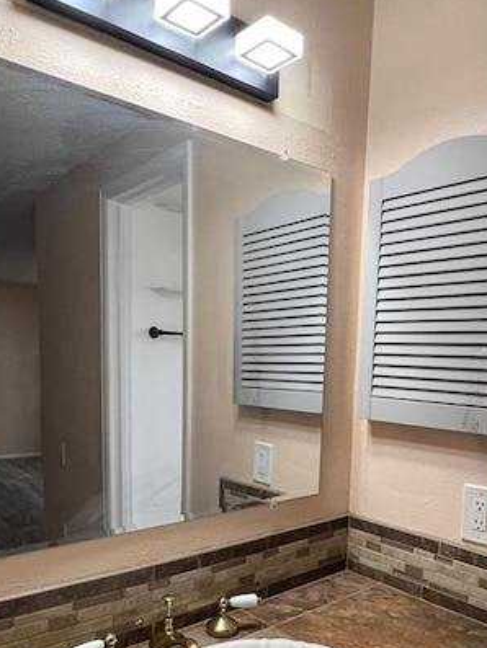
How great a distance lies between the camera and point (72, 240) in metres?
1.08

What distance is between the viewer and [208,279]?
50.7 inches

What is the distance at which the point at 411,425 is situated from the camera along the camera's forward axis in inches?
52.7

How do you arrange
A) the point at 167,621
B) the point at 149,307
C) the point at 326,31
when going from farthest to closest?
the point at 326,31, the point at 149,307, the point at 167,621

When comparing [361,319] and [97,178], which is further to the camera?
[361,319]

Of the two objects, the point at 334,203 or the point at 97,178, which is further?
the point at 334,203

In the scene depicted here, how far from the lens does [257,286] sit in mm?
1367

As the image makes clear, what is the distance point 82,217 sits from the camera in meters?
1.10

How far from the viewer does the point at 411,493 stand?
134cm

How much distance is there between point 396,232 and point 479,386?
42cm

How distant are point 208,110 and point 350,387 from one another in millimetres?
733

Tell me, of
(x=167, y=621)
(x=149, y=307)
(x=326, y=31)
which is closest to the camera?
(x=167, y=621)

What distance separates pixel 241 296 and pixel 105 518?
22.8 inches

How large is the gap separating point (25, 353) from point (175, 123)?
0.54 metres

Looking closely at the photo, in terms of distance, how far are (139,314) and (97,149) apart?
0.99 feet

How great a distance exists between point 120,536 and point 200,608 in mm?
257

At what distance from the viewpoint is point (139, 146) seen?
3.80 feet

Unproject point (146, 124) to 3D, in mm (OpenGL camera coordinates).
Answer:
(-182, 356, -1158)

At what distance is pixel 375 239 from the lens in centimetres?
147

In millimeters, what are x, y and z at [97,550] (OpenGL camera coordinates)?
(-276, -432, -1020)

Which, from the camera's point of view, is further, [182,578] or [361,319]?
[361,319]

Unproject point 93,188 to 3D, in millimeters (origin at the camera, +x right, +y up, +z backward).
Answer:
(-274, 233, -1111)

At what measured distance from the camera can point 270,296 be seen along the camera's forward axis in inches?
54.5
